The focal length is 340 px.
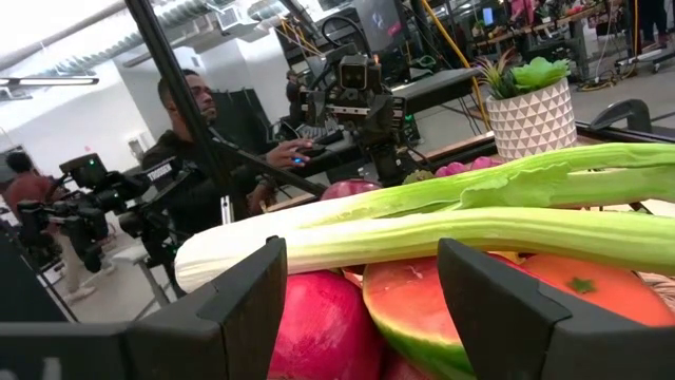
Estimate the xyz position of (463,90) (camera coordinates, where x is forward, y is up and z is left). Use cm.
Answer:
(105.5, 31.4, -39.5)

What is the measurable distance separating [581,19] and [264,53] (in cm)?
440.6

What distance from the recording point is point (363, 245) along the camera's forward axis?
18.0cm

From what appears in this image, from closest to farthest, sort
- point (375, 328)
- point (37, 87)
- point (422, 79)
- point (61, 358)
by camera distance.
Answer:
point (61, 358)
point (375, 328)
point (422, 79)
point (37, 87)

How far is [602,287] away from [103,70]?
6.219 m

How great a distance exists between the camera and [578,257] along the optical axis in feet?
0.461

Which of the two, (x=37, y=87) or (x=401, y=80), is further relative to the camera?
(x=37, y=87)

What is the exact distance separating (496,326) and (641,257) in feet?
0.319

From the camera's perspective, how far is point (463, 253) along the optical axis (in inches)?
3.58

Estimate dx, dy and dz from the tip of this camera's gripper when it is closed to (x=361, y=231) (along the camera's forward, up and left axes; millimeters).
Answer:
(75, -3, -3)

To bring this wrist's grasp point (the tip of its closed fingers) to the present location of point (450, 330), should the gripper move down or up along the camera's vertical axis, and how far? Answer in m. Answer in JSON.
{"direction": "down", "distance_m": 0.039}

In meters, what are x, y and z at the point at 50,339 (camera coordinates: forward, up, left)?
(0.033, -0.015, 0.028)

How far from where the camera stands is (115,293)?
3.648 meters

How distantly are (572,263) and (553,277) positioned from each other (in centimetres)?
1.2

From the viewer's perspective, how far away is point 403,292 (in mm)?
169

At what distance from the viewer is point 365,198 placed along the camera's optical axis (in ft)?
0.665

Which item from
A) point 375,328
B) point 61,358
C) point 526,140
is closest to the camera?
point 61,358

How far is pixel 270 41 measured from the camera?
5213 mm

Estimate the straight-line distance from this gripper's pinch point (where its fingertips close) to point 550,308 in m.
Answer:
0.055

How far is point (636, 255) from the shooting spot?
12.9cm

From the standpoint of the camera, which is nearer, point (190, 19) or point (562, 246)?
point (562, 246)

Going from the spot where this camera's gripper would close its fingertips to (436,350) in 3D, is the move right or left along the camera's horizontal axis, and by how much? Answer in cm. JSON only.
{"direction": "right", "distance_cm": 3.0}

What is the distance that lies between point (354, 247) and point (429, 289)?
0.043 meters

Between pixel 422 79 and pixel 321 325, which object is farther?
pixel 422 79

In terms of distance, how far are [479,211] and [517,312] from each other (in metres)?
0.101

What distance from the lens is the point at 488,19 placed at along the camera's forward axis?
194.61 inches

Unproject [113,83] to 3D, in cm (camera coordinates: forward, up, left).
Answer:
(500.2, 158.9, 330.5)
